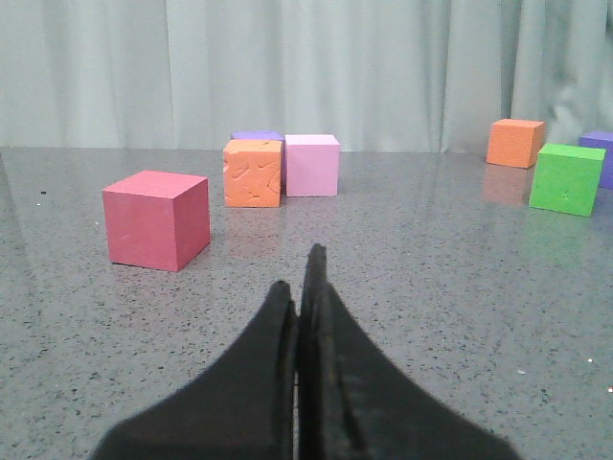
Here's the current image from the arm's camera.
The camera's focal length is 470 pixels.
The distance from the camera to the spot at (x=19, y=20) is 72.8 cm.
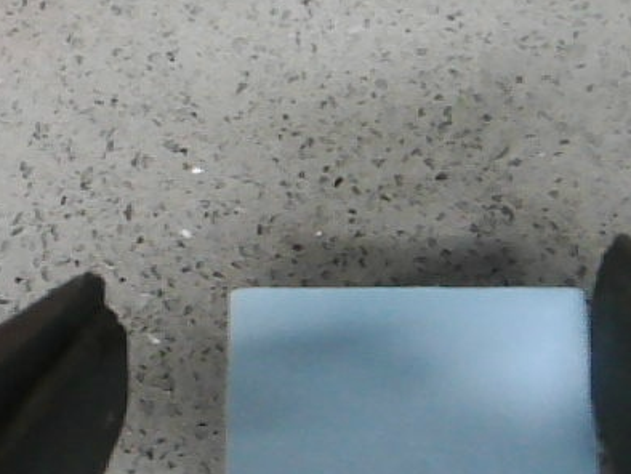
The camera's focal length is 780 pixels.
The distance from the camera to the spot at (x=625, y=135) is 18.9 cm.
